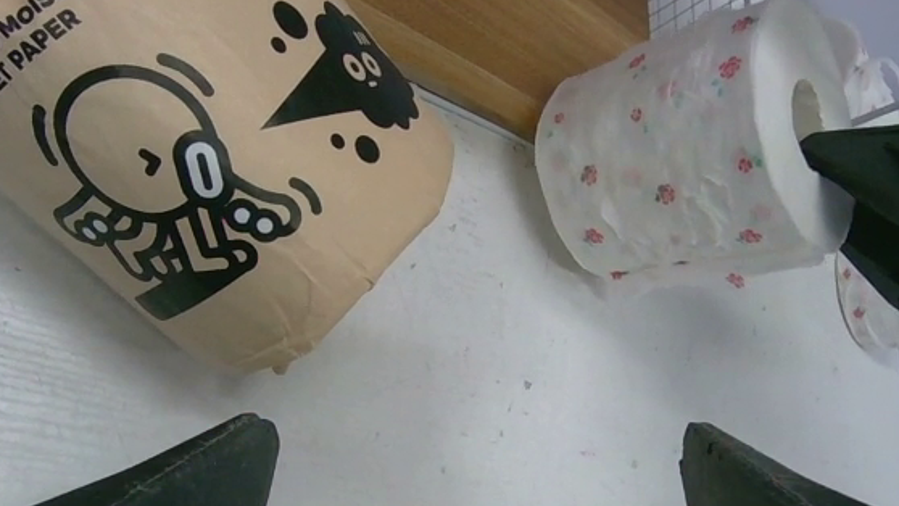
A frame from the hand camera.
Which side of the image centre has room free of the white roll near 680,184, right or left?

Left

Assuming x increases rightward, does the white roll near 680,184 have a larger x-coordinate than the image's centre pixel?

Yes

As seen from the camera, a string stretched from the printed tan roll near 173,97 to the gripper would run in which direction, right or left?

Right

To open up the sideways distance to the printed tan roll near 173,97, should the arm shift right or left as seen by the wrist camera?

Right

